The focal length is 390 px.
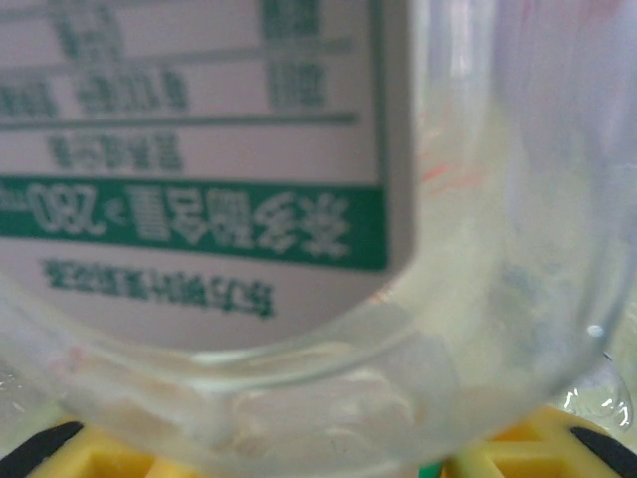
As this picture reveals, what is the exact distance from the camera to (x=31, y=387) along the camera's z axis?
243 millimetres

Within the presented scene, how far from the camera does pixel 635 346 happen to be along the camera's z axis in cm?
37.5

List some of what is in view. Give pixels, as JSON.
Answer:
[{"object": "green-white labelled bottle", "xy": [299, 199]}]
